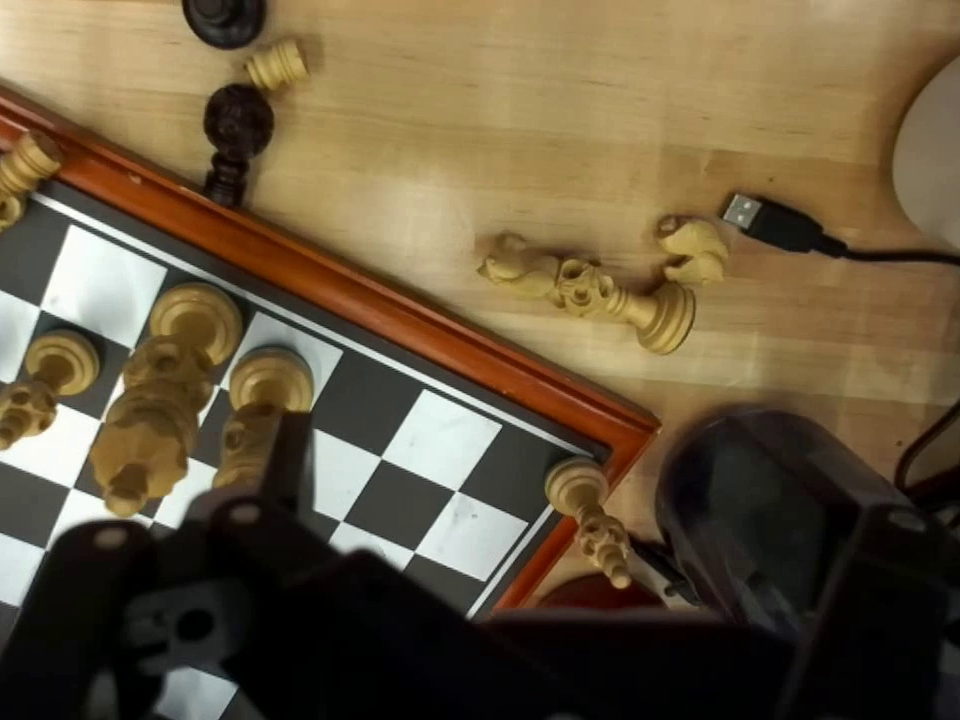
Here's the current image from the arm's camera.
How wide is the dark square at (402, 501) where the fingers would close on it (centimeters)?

3.6 cm

